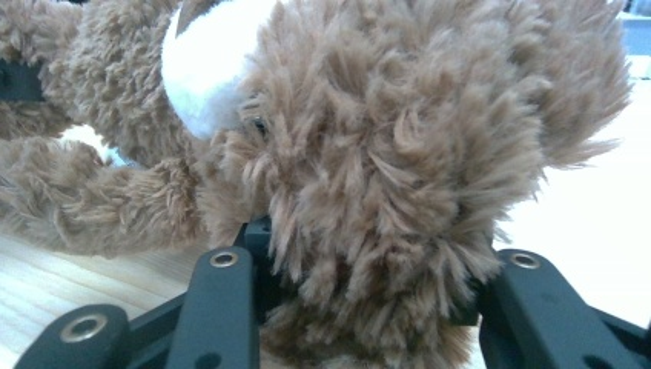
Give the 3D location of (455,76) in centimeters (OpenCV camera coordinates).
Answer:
(2.7, -2.2, 6.9)

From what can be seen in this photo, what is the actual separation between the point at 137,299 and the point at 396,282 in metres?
0.185

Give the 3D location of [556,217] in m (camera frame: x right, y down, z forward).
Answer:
(0.157, 0.023, 0.224)

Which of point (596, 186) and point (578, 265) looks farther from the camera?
point (596, 186)

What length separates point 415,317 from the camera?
0.072 metres

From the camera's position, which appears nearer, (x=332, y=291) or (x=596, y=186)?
(x=332, y=291)

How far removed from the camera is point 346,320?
76 millimetres

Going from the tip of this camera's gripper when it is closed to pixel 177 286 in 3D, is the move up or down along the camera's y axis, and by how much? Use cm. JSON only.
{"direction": "down", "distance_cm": 5.6}

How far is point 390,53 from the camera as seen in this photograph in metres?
0.073

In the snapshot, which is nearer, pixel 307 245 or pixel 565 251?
pixel 307 245

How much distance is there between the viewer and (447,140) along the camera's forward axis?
6.8 centimetres

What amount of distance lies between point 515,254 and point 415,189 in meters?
0.028

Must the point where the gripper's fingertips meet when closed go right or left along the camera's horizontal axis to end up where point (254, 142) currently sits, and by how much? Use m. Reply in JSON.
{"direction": "left", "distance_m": 0.026}

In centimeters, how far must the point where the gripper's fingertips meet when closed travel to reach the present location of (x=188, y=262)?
15.0

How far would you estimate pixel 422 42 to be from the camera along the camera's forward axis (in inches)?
2.90

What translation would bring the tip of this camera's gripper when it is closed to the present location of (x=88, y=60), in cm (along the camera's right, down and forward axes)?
(-11.2, -6.0, 3.2)

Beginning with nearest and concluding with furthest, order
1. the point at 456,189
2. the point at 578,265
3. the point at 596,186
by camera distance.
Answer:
the point at 456,189
the point at 578,265
the point at 596,186

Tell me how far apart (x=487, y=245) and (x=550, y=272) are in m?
0.012

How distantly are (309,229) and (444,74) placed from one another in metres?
0.044

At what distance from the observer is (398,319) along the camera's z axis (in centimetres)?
7.4

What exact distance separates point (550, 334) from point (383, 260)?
0.031m

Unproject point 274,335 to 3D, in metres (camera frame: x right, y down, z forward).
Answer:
(-0.012, 0.037, 0.081)

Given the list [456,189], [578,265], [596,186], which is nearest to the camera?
[456,189]

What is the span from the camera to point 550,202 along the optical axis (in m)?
0.236

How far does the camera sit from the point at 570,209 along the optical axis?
0.228 m

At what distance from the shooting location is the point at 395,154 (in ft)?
0.231
